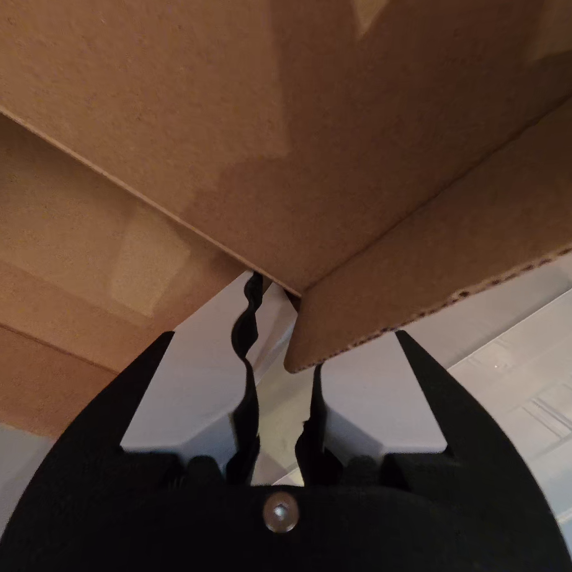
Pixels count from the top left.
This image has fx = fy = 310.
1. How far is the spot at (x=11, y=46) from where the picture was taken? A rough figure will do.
7 cm
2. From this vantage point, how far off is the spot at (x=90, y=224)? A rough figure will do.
15 cm
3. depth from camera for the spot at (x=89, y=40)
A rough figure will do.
7 cm
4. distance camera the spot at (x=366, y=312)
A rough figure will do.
8 cm
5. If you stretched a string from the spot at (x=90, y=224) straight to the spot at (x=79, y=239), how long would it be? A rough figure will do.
1 cm
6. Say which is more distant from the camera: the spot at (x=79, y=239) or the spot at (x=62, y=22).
the spot at (x=79, y=239)
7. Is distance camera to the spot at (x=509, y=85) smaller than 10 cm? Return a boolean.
true
